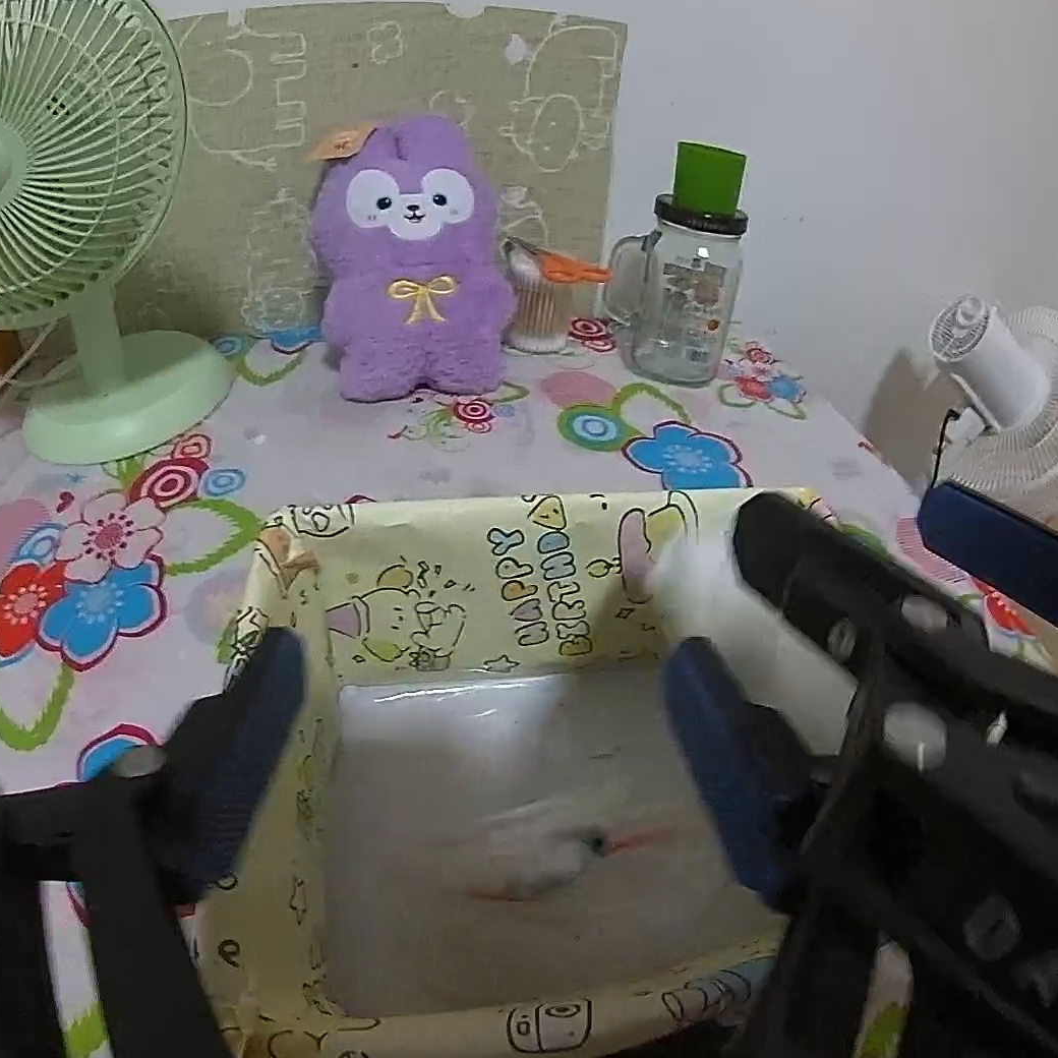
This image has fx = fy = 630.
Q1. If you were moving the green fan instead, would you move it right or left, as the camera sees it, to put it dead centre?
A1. Right.

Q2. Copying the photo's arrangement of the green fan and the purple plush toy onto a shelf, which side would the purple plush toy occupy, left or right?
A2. Right.

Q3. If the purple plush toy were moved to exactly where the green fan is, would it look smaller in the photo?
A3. No.

